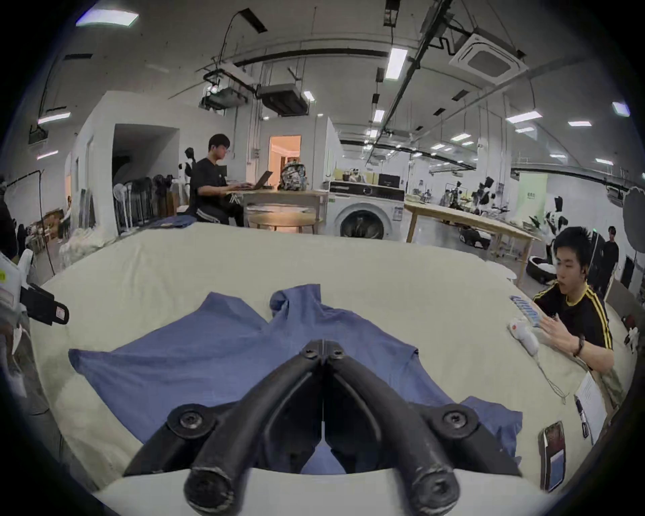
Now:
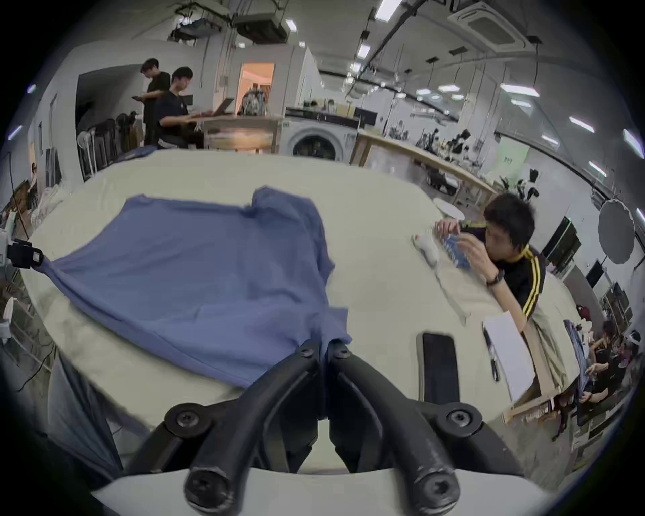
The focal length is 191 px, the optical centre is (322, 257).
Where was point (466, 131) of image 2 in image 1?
[488, 179]
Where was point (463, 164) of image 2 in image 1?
[492, 213]
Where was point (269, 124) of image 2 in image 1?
[312, 199]
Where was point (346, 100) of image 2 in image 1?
[367, 167]
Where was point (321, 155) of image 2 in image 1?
[366, 229]
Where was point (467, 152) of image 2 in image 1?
[493, 200]
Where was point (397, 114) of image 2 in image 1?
[416, 174]
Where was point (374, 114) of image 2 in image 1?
[397, 178]
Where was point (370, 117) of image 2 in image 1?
[394, 181]
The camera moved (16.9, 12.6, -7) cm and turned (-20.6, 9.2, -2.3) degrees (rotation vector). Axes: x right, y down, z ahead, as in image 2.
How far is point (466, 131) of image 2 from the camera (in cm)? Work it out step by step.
In image 1: (488, 179)
Lens distortion: too large to triangulate
Depth ≈ 261.8 cm
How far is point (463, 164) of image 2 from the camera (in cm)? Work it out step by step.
In image 1: (492, 213)
Lens distortion: too large to triangulate
Depth ≈ 298.7 cm
